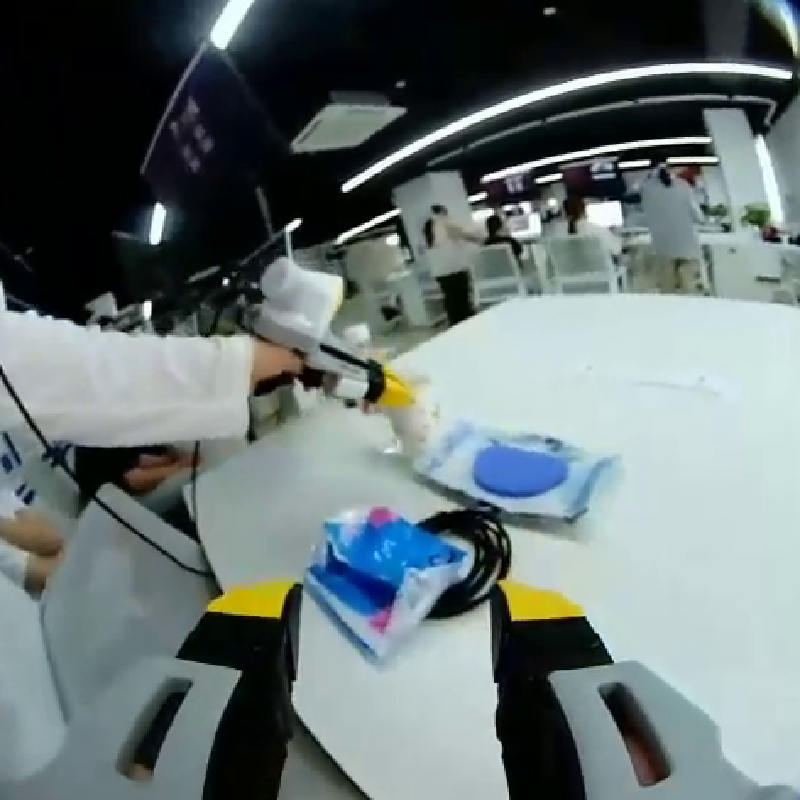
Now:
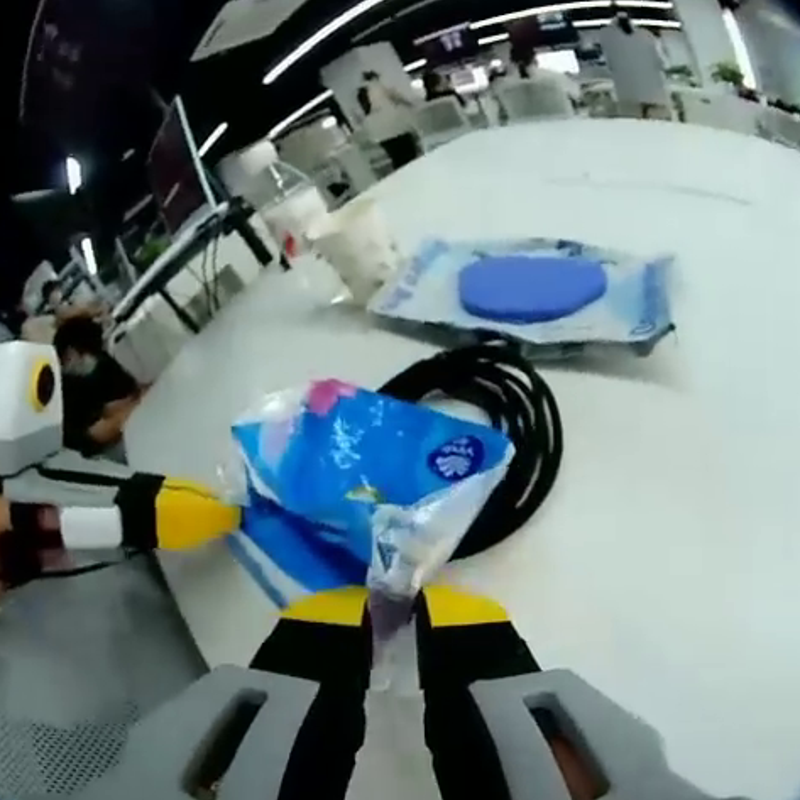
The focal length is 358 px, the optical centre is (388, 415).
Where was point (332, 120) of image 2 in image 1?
[395, 239]
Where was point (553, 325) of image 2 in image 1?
[522, 501]
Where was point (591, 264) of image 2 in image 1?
[561, 461]
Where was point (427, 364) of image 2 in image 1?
[445, 515]
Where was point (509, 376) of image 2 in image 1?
[489, 528]
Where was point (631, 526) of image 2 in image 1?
hidden
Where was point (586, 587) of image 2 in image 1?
hidden
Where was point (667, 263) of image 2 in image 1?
[613, 460]
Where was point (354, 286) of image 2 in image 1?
[405, 449]
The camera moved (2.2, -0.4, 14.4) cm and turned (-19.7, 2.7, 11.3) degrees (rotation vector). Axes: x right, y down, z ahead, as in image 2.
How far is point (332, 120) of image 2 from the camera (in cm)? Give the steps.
Match in image 1: (395, 239)
Lens distortion: too large to triangulate
Depth ≈ 335.7 cm
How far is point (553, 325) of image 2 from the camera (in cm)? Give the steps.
Match in image 1: (522, 501)
Lens distortion: too large to triangulate
Depth ≈ 18.1 cm
